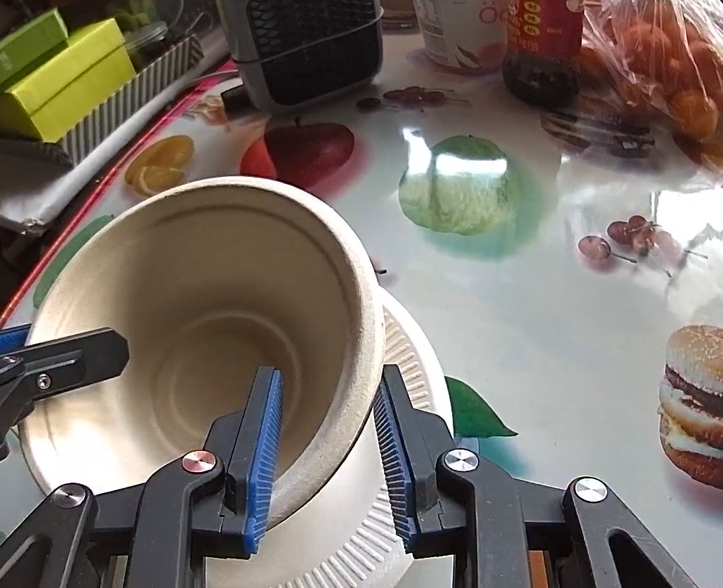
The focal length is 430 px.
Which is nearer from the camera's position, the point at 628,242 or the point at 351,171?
the point at 628,242

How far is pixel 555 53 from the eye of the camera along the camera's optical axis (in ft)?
0.83

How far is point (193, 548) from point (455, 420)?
0.13 metres

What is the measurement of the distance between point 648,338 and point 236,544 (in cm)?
19.5

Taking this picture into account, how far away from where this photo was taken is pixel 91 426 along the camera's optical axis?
0.13 metres

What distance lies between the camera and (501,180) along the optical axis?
9.70 inches

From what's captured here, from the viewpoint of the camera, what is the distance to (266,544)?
137mm

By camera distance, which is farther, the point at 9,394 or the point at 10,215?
the point at 10,215

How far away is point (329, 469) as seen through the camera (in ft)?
0.32

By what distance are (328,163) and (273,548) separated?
0.23 m

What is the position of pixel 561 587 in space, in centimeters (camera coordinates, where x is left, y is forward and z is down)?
(-3.8, 6.0, 5.4)

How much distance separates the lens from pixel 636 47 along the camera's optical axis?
24.2 cm

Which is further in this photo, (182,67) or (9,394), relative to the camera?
(182,67)

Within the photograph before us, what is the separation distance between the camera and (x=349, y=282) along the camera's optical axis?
0.415ft

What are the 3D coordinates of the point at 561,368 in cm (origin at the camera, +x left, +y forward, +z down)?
(-8.9, 17.6, 3.4)

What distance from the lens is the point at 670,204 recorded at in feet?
0.71

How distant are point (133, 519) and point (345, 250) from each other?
0.09 metres
